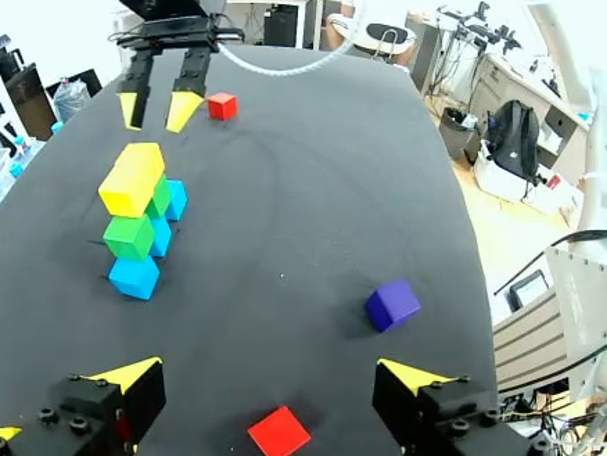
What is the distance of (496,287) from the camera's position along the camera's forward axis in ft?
3.922

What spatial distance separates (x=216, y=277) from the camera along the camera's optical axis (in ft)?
0.809

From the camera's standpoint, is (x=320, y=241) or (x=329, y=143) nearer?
(x=320, y=241)

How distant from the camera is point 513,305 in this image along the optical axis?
1.143 m

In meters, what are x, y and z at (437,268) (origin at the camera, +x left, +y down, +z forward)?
(-0.141, 0.039, 0.281)

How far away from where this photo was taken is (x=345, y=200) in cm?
32.3

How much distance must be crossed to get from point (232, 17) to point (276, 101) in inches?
114.79

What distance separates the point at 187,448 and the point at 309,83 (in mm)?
567

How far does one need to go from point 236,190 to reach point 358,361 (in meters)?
0.214

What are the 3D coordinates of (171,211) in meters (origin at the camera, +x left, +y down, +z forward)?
(0.131, -0.019, 0.270)

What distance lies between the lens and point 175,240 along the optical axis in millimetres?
266

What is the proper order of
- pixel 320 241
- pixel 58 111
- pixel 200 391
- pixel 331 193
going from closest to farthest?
pixel 200 391 < pixel 320 241 < pixel 331 193 < pixel 58 111

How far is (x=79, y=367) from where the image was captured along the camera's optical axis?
6.81 inches

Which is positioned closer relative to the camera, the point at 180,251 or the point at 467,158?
the point at 180,251

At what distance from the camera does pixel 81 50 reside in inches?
63.18

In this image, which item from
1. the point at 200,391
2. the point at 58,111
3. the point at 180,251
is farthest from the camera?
the point at 58,111

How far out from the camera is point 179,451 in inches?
5.96

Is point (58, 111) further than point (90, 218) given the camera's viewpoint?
Yes

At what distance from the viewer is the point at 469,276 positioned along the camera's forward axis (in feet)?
0.918

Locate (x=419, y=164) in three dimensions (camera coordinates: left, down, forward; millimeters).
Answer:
(-166, -93, 388)

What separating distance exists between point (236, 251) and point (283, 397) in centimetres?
13.7

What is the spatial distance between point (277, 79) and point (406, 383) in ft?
1.799

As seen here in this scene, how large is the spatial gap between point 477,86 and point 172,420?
2.314 meters
